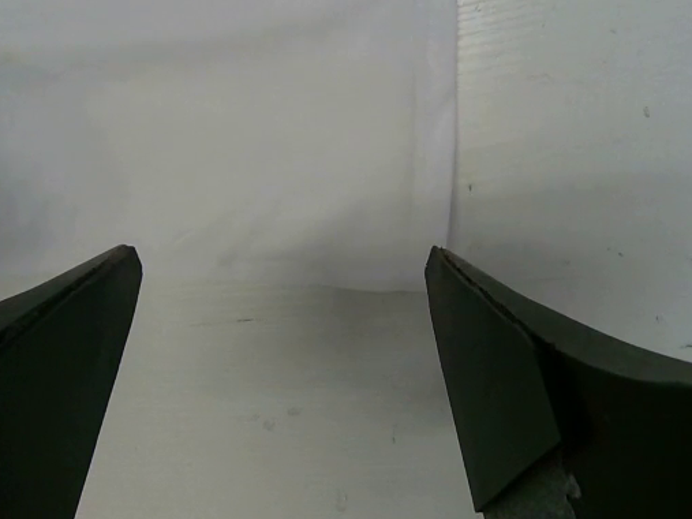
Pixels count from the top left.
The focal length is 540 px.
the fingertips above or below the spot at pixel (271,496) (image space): above
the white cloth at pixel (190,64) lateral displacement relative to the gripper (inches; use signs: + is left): +2
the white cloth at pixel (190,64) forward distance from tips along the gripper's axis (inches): 5
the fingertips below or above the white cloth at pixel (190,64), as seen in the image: below
